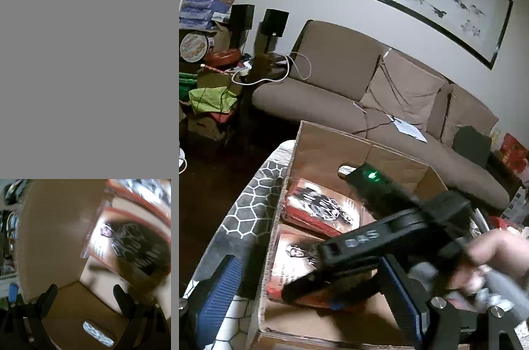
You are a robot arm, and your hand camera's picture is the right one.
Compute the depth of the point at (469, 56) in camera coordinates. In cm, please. about 150.1 cm
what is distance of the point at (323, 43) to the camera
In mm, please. about 1250 mm
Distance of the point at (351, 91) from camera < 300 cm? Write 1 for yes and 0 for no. 1
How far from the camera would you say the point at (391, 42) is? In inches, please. about 57.4 in
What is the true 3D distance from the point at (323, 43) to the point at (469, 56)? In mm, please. about 1206 mm
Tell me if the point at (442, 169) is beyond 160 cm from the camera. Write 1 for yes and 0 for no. 0
